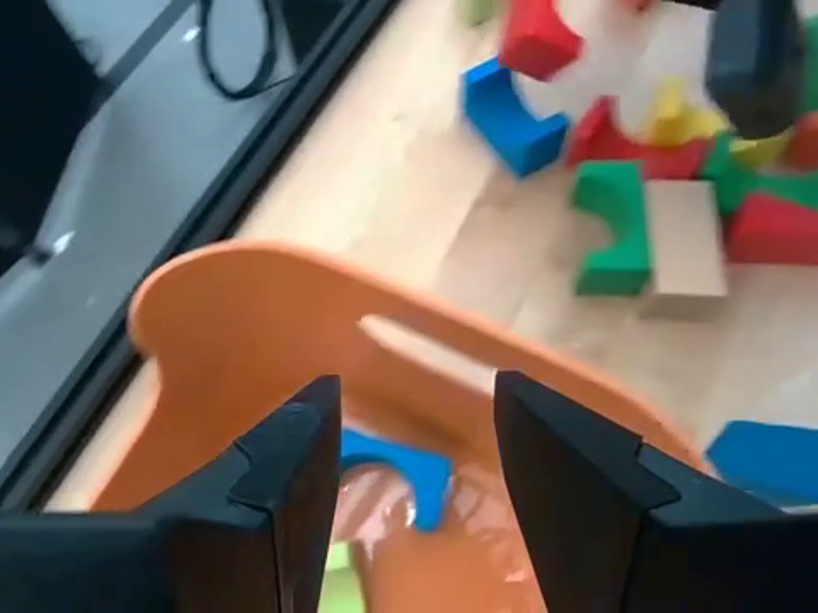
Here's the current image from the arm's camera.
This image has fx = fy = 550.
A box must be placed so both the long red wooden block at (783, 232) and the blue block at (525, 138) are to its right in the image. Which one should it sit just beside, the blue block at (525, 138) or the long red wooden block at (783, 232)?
the blue block

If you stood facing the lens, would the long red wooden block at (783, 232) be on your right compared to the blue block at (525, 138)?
no

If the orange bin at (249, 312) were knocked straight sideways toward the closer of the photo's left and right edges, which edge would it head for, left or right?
left

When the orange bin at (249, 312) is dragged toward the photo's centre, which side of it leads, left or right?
right

